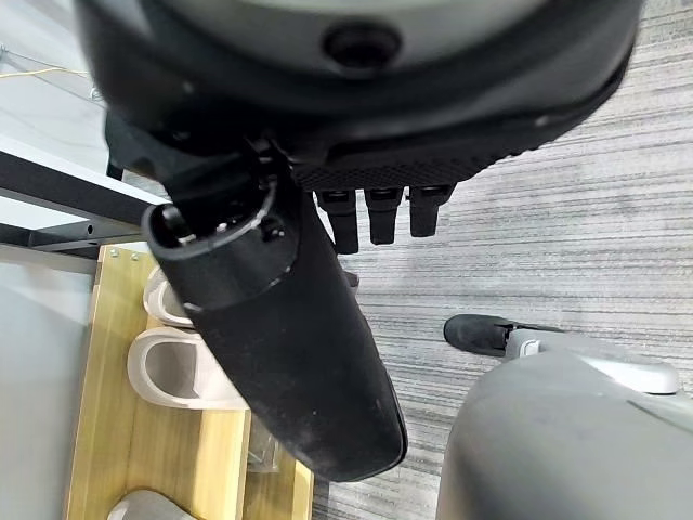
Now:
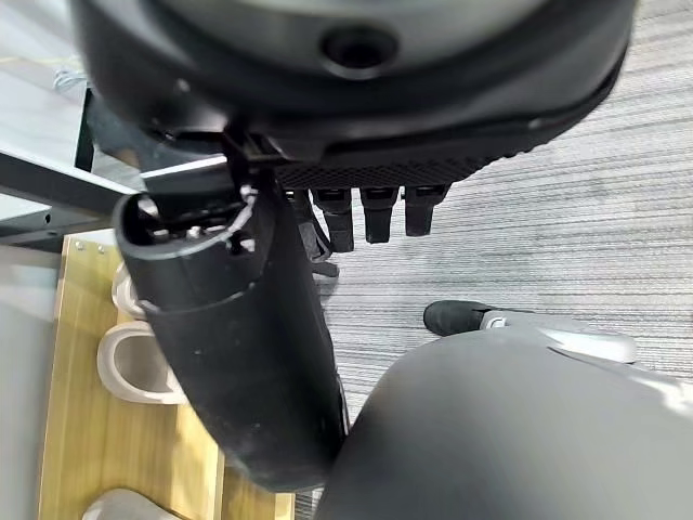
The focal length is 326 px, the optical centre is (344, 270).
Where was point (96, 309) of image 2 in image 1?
[128, 314]
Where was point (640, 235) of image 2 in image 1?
[670, 254]
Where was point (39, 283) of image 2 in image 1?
[76, 288]
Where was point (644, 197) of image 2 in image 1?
[675, 215]
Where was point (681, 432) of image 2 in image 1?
out of view
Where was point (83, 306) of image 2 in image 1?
[116, 311]
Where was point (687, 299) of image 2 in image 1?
out of view
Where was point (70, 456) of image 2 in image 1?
[99, 456]
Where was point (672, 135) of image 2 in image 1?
out of view
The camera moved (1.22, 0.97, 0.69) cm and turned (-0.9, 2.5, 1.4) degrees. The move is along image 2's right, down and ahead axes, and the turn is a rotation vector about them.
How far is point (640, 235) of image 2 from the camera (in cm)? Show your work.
Same point in image 1: (670, 254)
Lens distortion: small
With the camera's turn undone = (670, 254) rotated by (0.9, -2.5, -1.4) degrees = (643, 242)
Disparity in y = 242 - 235 = 7 px, too small to triangulate
Estimated depth ≈ 50.3 cm
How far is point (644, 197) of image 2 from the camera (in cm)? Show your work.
Same point in image 1: (675, 215)
Lens distortion: small
With the camera's turn undone = (675, 215) rotated by (0.9, -2.5, -1.4) degrees = (647, 205)
Disparity in y = 205 - 197 = 8 px, too small to triangulate
Estimated depth ≈ 50.7 cm
